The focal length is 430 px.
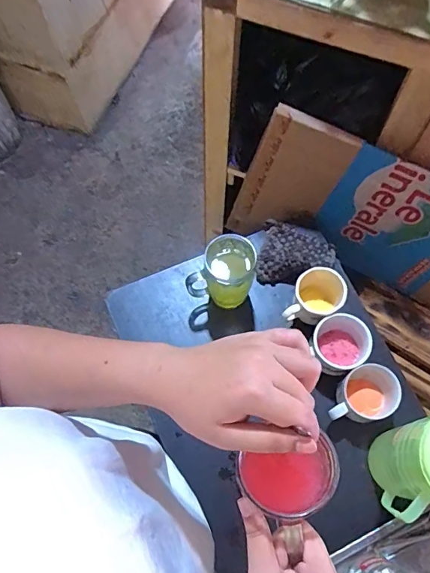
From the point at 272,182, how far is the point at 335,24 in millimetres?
243

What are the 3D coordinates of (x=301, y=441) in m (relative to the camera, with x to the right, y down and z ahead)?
(0.058, 0.103, 0.274)

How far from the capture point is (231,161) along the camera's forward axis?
0.854m

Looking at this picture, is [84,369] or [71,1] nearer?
[84,369]

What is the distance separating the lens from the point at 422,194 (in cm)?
68.1

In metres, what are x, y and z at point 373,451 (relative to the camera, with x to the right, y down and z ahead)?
(0.242, 0.253, 0.626)

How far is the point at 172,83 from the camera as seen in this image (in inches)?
66.12

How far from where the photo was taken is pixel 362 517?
56.6 cm

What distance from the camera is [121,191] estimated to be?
159.3cm

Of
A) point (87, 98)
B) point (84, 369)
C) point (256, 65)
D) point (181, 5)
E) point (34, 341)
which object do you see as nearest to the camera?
point (84, 369)

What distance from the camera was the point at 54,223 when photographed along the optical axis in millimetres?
1544

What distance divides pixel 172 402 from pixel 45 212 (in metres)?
1.410

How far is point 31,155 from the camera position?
1611mm

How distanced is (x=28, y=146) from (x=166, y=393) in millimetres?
1548

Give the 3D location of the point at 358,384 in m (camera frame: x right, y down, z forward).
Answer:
(0.226, 0.156, 0.661)

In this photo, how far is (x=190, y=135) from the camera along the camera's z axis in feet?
5.551

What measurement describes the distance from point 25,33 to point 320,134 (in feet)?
3.779

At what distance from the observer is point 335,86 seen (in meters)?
0.673

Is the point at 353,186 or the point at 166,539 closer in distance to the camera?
the point at 166,539

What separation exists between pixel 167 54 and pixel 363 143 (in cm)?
132.6

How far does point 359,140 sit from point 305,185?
0.117m

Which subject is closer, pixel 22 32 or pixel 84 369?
pixel 84 369

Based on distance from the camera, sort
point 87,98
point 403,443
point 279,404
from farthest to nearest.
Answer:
point 87,98, point 403,443, point 279,404
